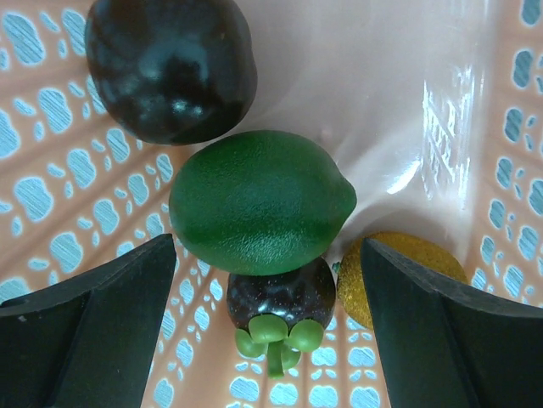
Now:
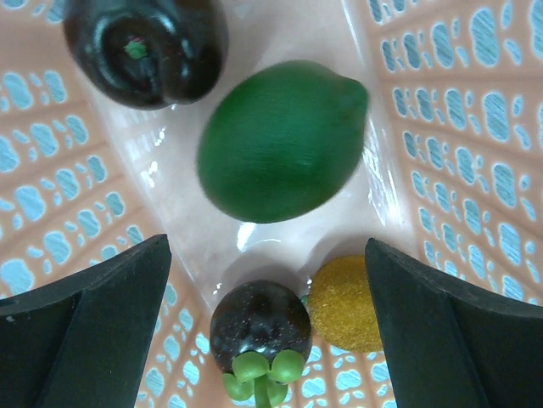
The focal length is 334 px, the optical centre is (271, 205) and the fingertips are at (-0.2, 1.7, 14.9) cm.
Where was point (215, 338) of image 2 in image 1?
[234, 291]
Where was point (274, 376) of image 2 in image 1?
[290, 343]
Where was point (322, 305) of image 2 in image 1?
[354, 280]
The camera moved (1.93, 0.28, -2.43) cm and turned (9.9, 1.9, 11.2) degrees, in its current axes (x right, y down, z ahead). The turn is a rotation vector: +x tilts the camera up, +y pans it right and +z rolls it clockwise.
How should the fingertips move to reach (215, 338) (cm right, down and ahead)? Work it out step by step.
In image 1: (234, 291)
Lens distortion: small
Corrected for the turn = (234, 291) rotated by (-9.9, -1.9, -11.2) degrees = (245, 363)
Shift in x = 245 - 215 = 30 px
Pixels from centre = 245 - 271 = -26 px
Depth = (focal length * move right - pixels from centre * move ahead) / shift = (334 * 1.93 - (-26) * (-2.43)) / 30 = (644.62 - 63.18) / 30 = 581.44 / 30 = 19.4 cm
Right of the camera = (x - centre x) * depth / focal length = (215 - 271) * 19.4 / 334 = -3.3 cm
Down from the camera = (y - centre y) * depth / focal length = (338 - 205) * 19.4 / 334 = 7.7 cm
From the fingertips = (right, down, depth) - fingertips = (-3.3, 7.7, 19.4) - (-0.2, 1.7, 14.9) = (-3.1, 6.0, 4.5) cm
Is that point where the fingertips would close? no
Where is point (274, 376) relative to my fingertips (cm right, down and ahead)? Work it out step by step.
In image 1: (290, 343)
Lens distortion: small
Corrected for the turn = (290, 343) rotated by (-9.9, -1.9, -11.2) degrees = (315, 410)
Shift in x = 315 - 274 = 41 px
Pixels from centre = 315 - 271 = 44 px
Depth = (focal length * move right - pixels from centre * move ahead) / shift = (334 * 1.93 - 44 * (-2.43)) / 41 = (644.62 - (-106.92)) / 41 = 751.54 / 41 = 18.3 cm
Right of the camera = (x - centre x) * depth / focal length = (274 - 271) * 18.3 / 334 = 0.2 cm
Down from the camera = (y - centre y) * depth / focal length = (376 - 205) * 18.3 / 334 = 9.4 cm
From the fingertips = (right, down, depth) - fingertips = (0.2, 9.4, 18.3) - (-0.2, 1.7, 14.9) = (0.4, 7.7, 3.4) cm
Is that point where the fingertips would close? no
